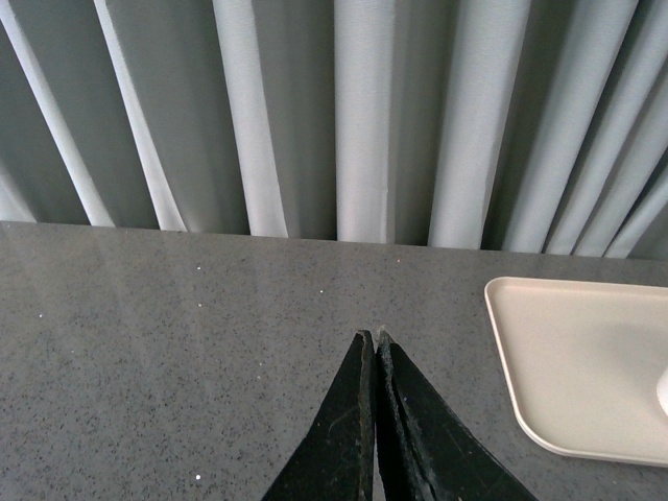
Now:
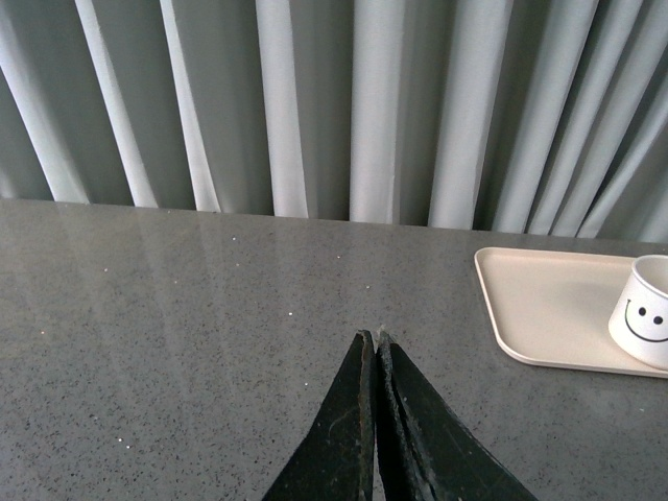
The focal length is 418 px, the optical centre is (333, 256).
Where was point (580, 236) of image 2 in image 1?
[609, 256]
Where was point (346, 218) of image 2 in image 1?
[332, 238]
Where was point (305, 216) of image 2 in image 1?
[284, 236]
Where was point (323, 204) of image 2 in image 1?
[305, 224]
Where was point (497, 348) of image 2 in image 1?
[516, 426]
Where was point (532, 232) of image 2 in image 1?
[552, 251]
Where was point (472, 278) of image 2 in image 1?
[482, 318]
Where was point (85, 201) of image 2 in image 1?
[30, 221]
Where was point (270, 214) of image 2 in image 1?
[245, 234]
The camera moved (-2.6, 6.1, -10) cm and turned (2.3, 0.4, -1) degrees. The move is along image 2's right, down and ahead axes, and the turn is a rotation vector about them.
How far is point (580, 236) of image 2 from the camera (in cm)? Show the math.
Same point in image 1: (609, 256)
Lens distortion: small
With the camera's turn undone = (609, 256) rotated by (-2.3, -0.4, 1) degrees = (605, 278)
Shift in y = 278 - 236 = 42 px
Pixels from centre = 278 - 256 = 22 px
Depth = (focal length · move down - pixels from centre · move ahead) / shift = (418 · 6.1 - 22 · (-10)) / 42 = (2549.8 - (-220)) / 42 = 2769.8 / 42 = 65.9 cm
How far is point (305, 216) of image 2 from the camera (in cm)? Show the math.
Same point in image 1: (284, 236)
Lens distortion: small
With the camera's turn undone = (284, 236) rotated by (-2.3, -0.4, 1) degrees = (281, 252)
Shift in y = 252 - 216 = 36 px
Pixels from centre = 252 - 256 = -4 px
Depth = (focal length · move down - pixels from centre · move ahead) / shift = (418 · 6.1 - (-4) · (-10)) / 36 = (2549.8 - 40) / 36 = 2509.8 / 36 = 69.7 cm
